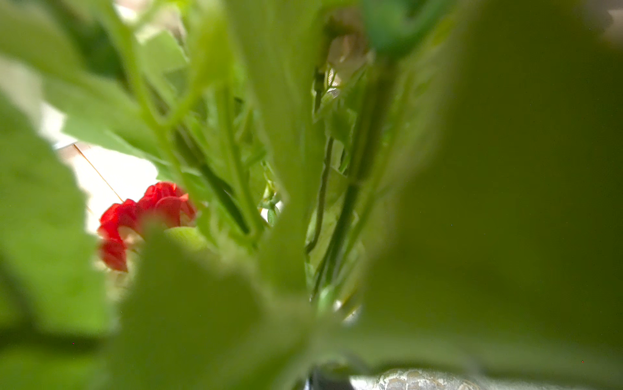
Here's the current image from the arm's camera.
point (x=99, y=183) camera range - 0.570 metres
